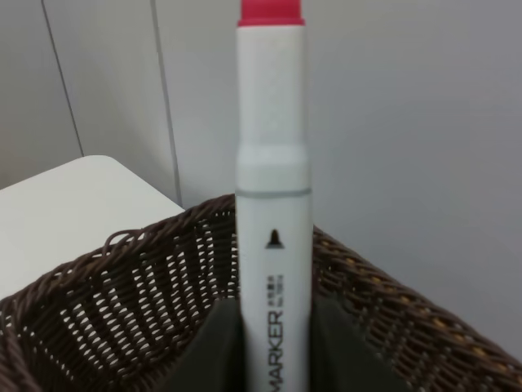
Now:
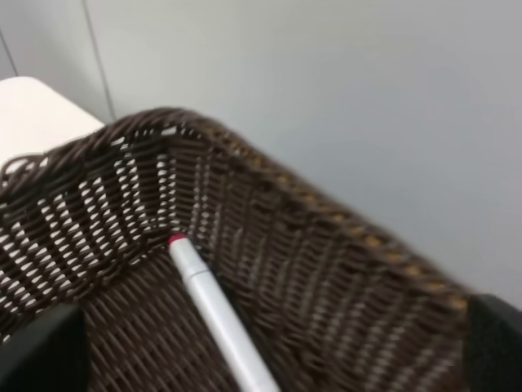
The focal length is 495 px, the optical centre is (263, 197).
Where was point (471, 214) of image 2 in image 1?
out of view
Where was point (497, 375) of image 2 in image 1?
on the gripper
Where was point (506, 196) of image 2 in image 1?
out of view
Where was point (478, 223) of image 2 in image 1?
out of view
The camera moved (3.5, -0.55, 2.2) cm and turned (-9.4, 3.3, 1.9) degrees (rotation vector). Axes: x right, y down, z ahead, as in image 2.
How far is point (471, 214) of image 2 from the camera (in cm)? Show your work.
In image 1: out of view, so can't triangulate
Depth: about 33.5 cm
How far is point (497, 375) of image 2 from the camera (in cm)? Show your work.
In image 1: it moves with the camera, so can't triangulate
Depth: about 9.1 cm
